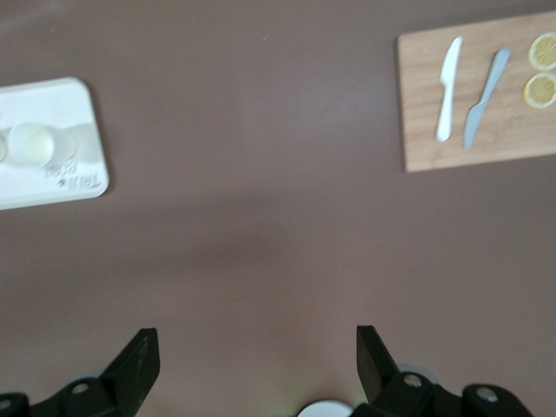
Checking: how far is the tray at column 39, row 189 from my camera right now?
Approximately 65.6 cm.
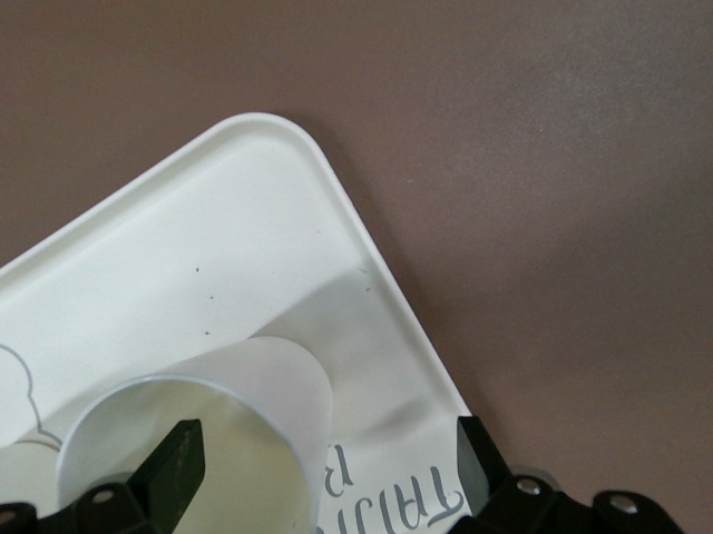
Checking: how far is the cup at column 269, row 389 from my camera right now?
Approximately 14.1 cm.
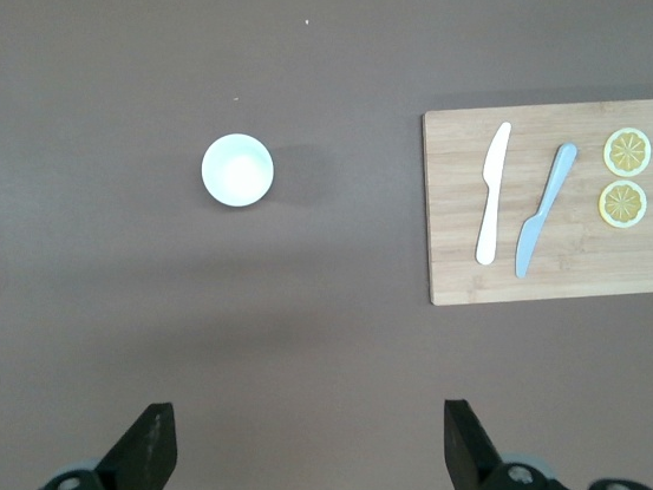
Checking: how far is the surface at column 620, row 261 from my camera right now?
Approximately 54.9 cm.
